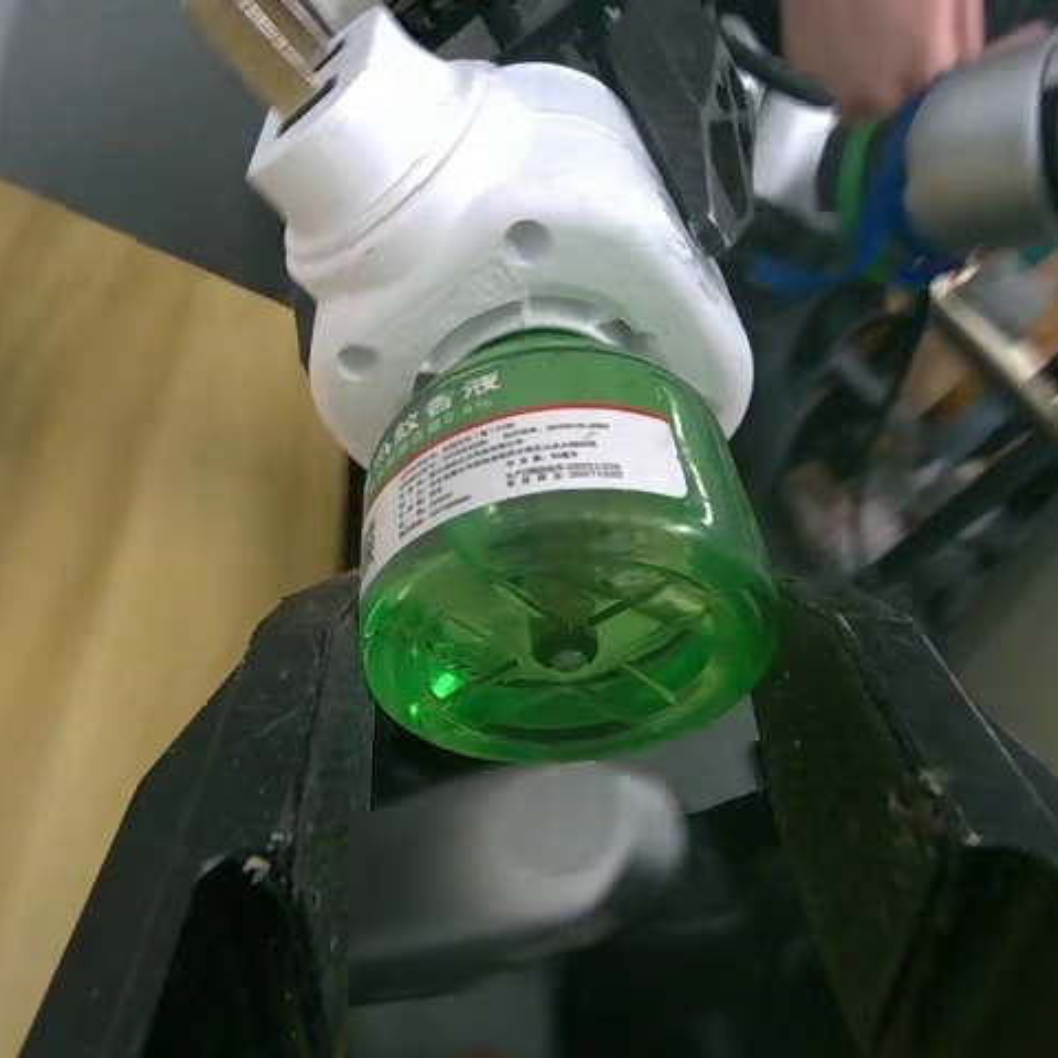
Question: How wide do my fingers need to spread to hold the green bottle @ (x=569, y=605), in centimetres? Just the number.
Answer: 3.8

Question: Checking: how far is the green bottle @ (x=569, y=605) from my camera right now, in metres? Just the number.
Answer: 0.082

